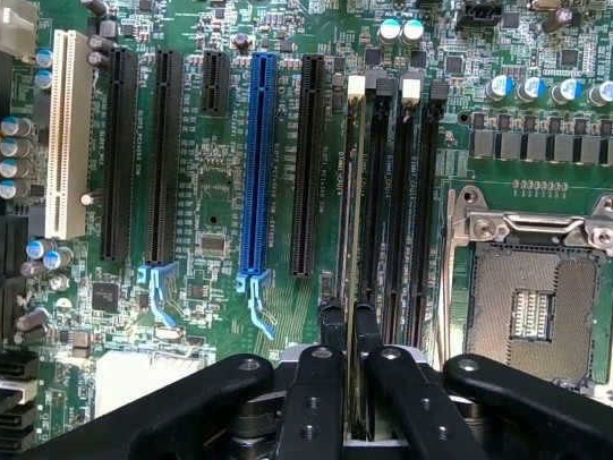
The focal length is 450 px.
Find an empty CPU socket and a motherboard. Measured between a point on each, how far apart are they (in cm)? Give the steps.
Empty CPU socket: pixel (537, 303), depth ≈ 18.2 cm
Motherboard: pixel (209, 211), depth ≈ 19.3 cm
Offset in the image plane ≈ 14.2 cm
Depth offset = 19.3 - 18.2 = 1.1 cm
Total distance = sqrt(offset in the image plane^2 + depth offset^2) = sqrt(14.2^2 + 1.1^2) = 14.2 cm
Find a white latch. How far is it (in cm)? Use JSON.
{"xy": [354, 86], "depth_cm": 16.8}
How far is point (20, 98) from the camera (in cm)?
19.7
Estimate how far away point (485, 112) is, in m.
0.183
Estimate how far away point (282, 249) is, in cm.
19.1
